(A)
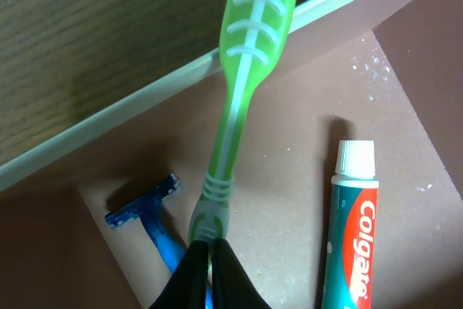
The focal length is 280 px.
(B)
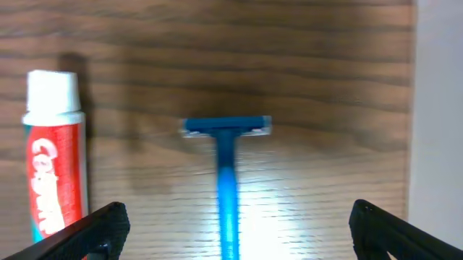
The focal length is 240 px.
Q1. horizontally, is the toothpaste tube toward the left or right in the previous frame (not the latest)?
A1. Right

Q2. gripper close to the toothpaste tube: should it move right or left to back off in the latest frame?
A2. Right

